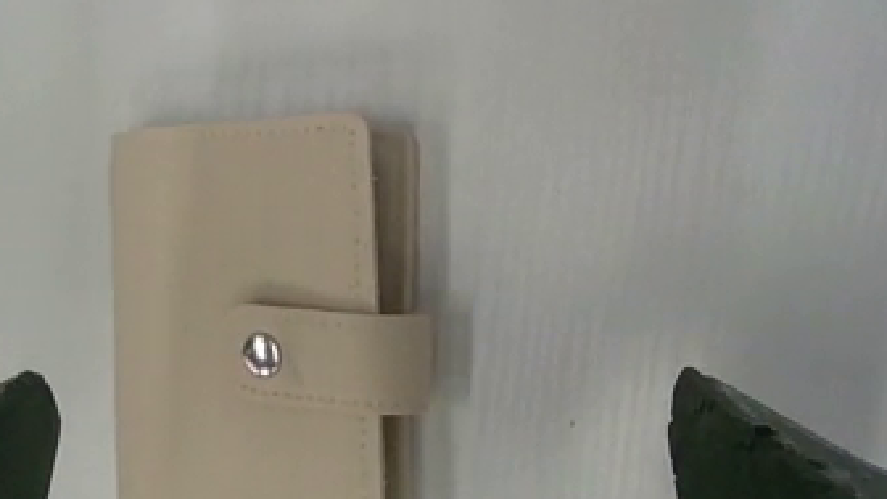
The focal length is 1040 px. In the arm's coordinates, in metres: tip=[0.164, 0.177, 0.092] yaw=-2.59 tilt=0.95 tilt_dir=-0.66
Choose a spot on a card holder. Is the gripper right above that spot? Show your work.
Card holder: pixel (273, 355)
Going straight down, the gripper lands at: (534, 350)
Offset right in the picture ≈ -0.053 m
Offset up in the picture ≈ -0.002 m
Picture right, in the arm's axes = (cos(yaw), sin(yaw)) = (cos(-2.59), sin(-2.59)) = (-0.852, -0.524)
Picture up, in the arm's axes = (-sin(yaw), cos(yaw)) = (0.524, -0.852)
Move = offset right × picture right + offset up × picture up = -0.053 × (-0.852, -0.524) + (-0.002) × (0.524, -0.852) = (0.044, 0.029) m
New position = tip + move = (0.164, 0.177) + (0.044, 0.029) = (0.208, 0.206) m
Distance to move = √(0.044² + 0.029²) = 0.053 m
Lined up (within 0.02 m)? 0.053 ≥ 0.02, so no
